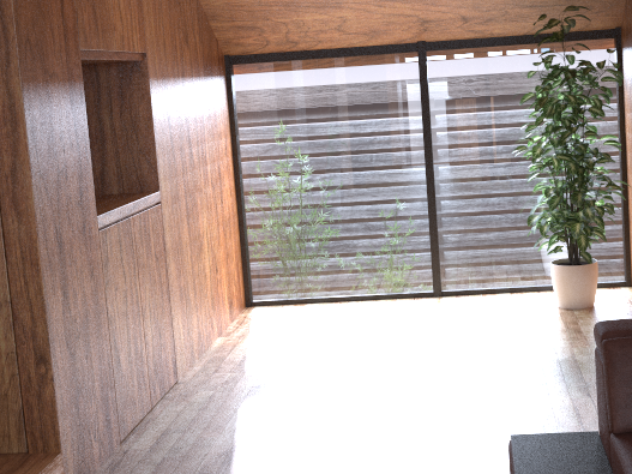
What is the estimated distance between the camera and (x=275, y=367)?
524 centimetres

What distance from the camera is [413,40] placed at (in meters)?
6.29

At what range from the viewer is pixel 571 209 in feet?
19.3

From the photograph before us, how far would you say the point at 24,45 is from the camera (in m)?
3.60

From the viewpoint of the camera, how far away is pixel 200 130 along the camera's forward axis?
19.1ft

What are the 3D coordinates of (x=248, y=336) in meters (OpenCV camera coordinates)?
(-0.37, 0.55, 5.93)

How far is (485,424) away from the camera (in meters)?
4.15

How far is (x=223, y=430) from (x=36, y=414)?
2.89ft

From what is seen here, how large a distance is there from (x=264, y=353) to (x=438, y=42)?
2156mm

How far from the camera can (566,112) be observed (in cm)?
580

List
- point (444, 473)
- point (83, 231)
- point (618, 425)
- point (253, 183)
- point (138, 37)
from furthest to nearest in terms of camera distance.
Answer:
point (253, 183), point (138, 37), point (83, 231), point (444, 473), point (618, 425)

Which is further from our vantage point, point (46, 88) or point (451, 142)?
point (451, 142)

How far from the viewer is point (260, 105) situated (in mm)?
6524

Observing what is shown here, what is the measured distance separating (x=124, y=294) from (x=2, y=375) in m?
0.81

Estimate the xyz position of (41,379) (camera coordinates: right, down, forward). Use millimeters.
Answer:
(-928, 483, 3714)

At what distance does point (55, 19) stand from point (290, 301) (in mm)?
3132

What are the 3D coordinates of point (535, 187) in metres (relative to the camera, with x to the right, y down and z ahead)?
(1.25, -0.28, 5.97)

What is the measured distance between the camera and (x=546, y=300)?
243 inches

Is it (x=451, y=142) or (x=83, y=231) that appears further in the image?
(x=451, y=142)

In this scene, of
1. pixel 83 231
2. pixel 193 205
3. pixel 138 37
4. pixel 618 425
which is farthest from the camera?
pixel 193 205

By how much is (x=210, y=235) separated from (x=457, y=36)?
187 cm

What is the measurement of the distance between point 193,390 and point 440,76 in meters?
2.52

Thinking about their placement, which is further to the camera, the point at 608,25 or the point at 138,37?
the point at 608,25
